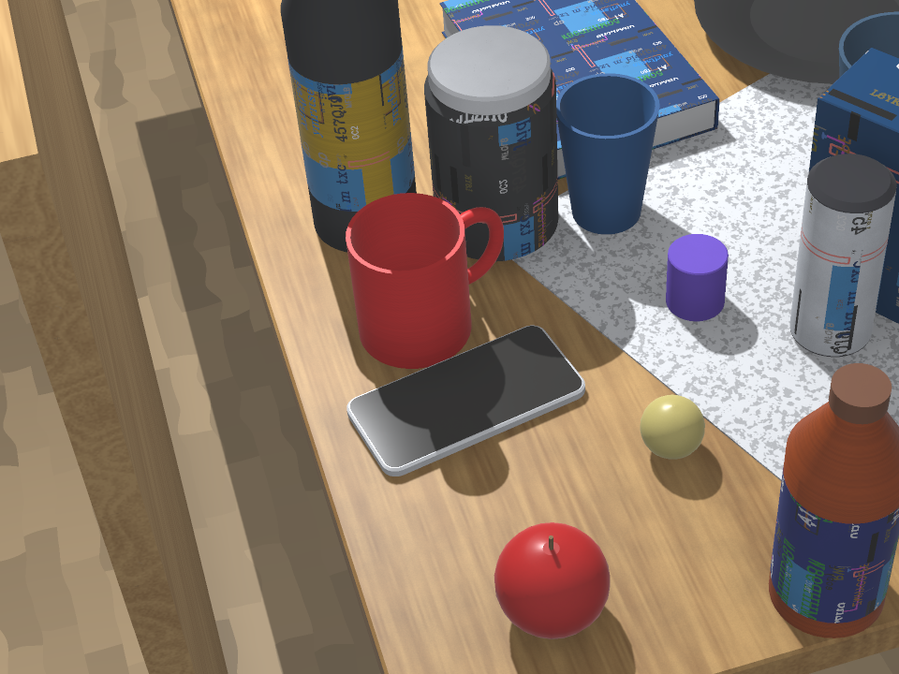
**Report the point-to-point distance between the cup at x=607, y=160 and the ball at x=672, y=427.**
They're about 207 mm apart.

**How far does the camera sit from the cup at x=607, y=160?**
1149 mm from the camera.

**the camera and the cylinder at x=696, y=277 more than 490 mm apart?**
yes

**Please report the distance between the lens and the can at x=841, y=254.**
1045 mm, roughly.

